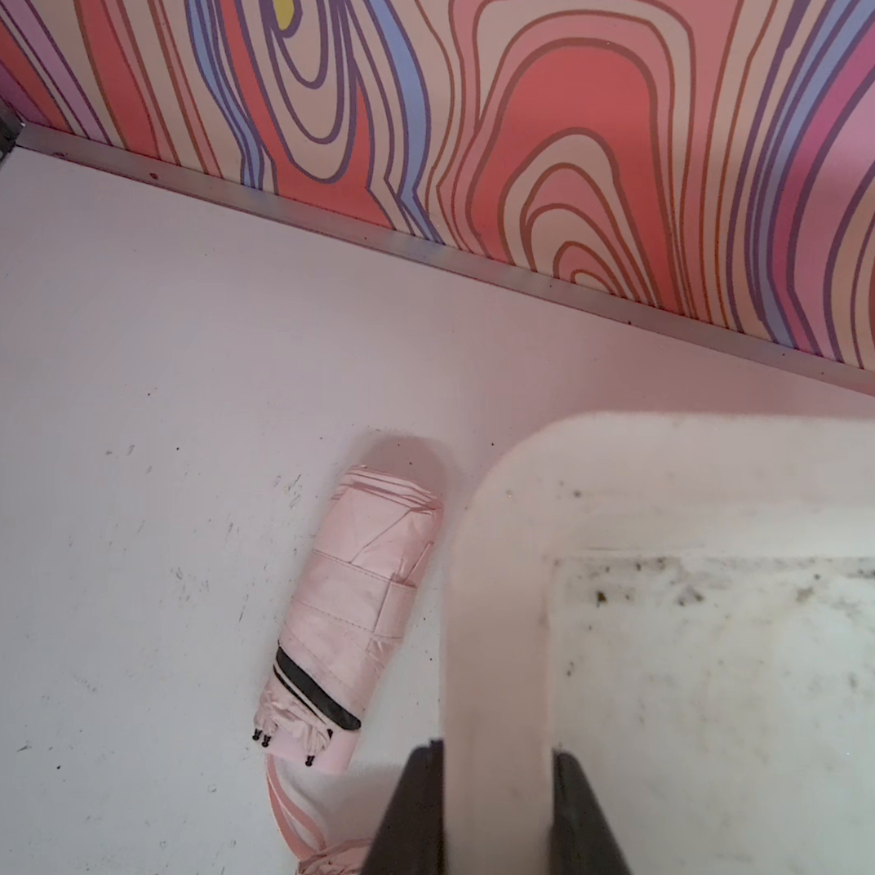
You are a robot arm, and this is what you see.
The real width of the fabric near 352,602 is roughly 6 cm.
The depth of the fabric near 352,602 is 30 cm.
